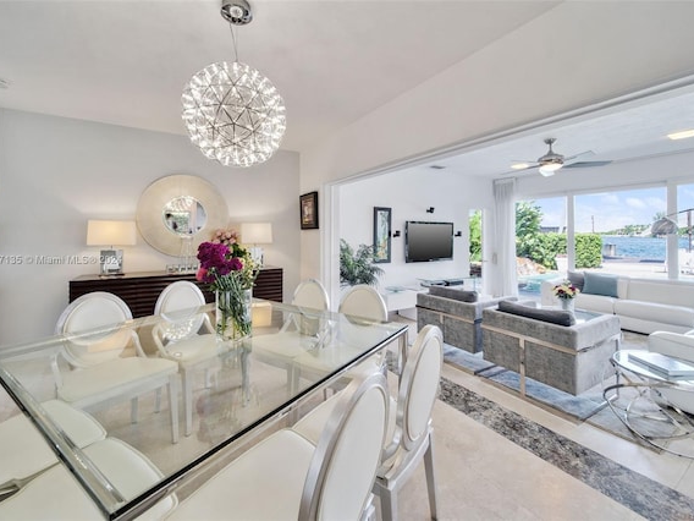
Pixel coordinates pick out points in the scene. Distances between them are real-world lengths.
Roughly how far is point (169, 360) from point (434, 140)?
2487 mm

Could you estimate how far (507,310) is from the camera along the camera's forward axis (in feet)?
9.46

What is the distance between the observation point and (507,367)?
2.82 meters

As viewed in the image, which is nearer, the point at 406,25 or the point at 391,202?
the point at 406,25

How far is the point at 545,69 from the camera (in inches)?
72.4

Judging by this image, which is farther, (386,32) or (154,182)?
(154,182)

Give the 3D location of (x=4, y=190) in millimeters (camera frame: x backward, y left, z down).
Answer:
(-3275, 3437, -706)

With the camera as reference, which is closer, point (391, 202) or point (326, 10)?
point (326, 10)

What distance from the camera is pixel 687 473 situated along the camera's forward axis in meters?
1.77

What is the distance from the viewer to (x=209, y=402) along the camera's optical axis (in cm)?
131

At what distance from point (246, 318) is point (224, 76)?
54.6 inches

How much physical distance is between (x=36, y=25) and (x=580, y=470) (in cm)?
426

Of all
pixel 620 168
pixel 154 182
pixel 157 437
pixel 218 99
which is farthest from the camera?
pixel 620 168

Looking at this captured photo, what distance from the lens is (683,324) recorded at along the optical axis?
3.95 meters

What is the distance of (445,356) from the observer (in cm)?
361

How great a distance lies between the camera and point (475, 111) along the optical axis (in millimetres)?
2240

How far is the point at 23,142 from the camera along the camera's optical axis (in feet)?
10.9

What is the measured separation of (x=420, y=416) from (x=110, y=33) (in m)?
2.88

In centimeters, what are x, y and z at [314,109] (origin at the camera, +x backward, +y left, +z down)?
(-325, 33, -156)

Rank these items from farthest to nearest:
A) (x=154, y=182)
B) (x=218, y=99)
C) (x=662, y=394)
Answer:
(x=154, y=182) → (x=662, y=394) → (x=218, y=99)

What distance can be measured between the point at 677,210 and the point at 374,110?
532cm

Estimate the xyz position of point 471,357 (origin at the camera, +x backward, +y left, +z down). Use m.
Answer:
(-3.56, -1.43, 1.12)

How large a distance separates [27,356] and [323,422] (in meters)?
1.59
